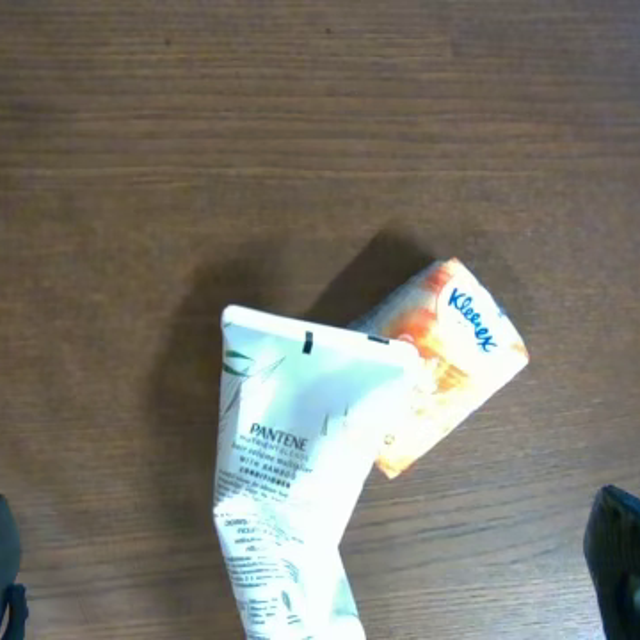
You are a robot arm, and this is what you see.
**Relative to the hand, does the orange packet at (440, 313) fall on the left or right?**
Confirmed: right.

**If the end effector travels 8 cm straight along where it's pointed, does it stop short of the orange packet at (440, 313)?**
Yes.

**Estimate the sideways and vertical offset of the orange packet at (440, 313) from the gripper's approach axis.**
Shift 5.1 cm to the right and 2.1 cm down.

